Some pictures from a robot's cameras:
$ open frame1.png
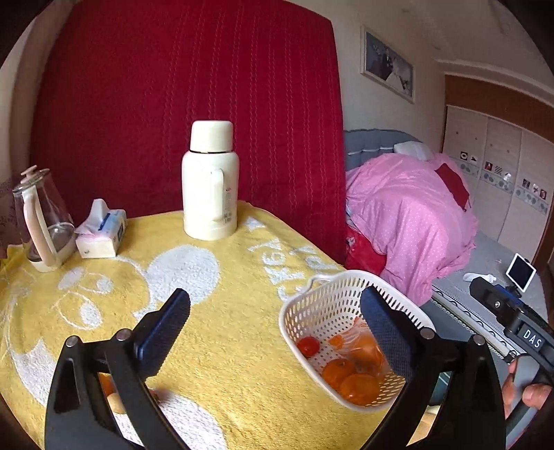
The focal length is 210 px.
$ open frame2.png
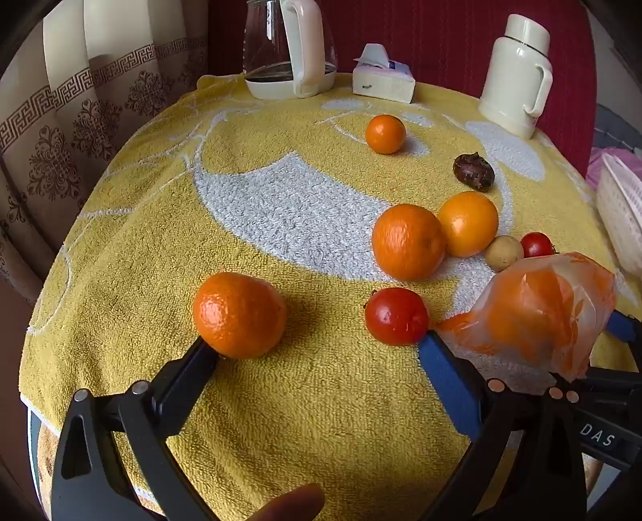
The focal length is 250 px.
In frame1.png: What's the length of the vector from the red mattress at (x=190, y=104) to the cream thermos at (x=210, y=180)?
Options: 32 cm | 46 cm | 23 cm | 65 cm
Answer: 65 cm
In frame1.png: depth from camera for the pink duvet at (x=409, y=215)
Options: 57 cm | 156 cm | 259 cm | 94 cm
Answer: 94 cm
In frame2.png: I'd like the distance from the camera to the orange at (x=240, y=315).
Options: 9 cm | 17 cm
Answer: 9 cm
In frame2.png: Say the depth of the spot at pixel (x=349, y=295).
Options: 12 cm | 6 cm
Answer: 12 cm
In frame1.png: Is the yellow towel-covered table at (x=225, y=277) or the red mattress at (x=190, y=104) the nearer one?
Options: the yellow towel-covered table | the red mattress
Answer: the yellow towel-covered table
